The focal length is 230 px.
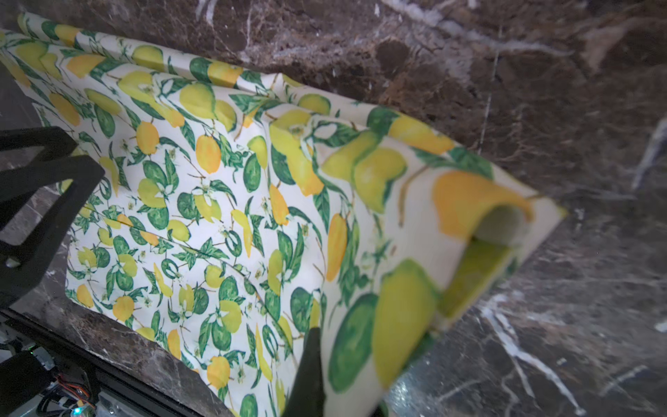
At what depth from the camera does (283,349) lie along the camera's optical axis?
0.532 feet

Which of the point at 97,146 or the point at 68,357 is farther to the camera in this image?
the point at 68,357

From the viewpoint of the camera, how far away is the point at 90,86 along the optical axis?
0.158 m

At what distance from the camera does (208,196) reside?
0.170 m

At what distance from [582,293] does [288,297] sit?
6.45 inches

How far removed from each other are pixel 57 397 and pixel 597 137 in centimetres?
72.1

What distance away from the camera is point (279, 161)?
127 mm

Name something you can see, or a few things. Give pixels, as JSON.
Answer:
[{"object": "lemon skirt", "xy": [397, 307]}]

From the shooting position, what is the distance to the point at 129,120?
16.9cm

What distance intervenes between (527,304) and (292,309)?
0.138 m

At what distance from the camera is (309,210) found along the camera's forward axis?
12.6 cm

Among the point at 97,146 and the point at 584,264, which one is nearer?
the point at 584,264

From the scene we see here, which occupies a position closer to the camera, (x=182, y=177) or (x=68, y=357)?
(x=182, y=177)

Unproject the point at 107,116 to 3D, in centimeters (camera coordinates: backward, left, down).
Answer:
(-17.6, 17.1, -6.4)

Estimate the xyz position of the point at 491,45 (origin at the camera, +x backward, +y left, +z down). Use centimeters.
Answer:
(-10.7, -7.3, -7.0)

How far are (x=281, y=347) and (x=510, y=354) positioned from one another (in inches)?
5.78

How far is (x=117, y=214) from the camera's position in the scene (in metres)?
0.212

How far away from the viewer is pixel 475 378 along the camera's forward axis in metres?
0.153
